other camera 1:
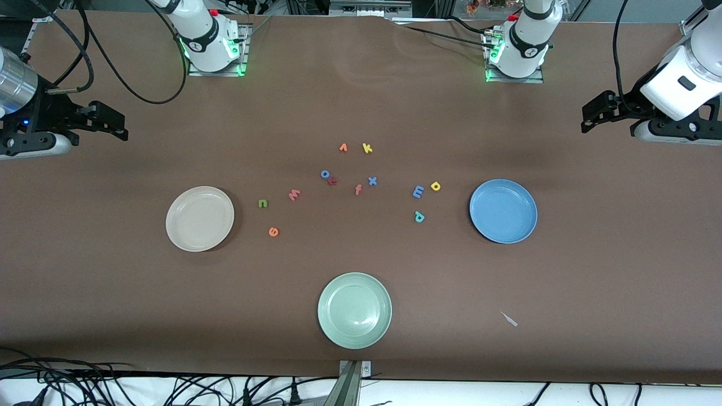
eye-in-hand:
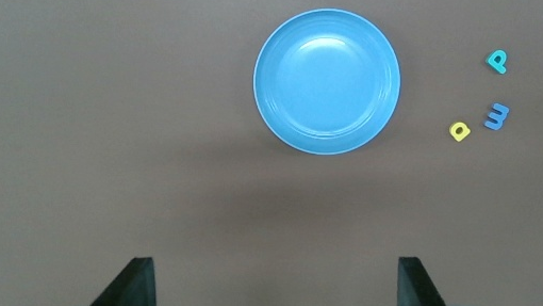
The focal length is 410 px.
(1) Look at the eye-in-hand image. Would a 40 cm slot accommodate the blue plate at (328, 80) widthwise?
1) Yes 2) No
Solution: 1
